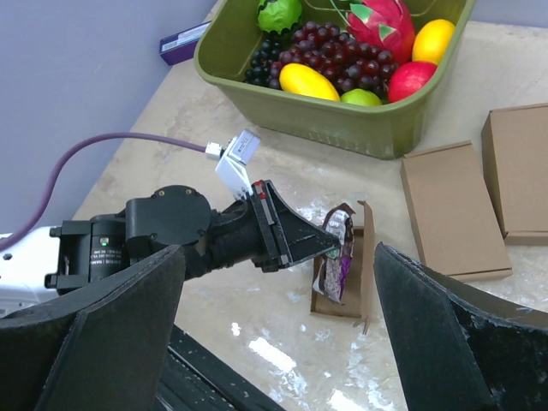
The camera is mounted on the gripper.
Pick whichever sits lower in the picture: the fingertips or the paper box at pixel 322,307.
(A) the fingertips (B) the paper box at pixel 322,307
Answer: B
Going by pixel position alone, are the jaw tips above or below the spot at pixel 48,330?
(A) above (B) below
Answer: A
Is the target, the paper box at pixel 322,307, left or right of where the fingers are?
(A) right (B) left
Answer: A
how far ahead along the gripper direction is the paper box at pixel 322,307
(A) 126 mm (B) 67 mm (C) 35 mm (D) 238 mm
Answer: A
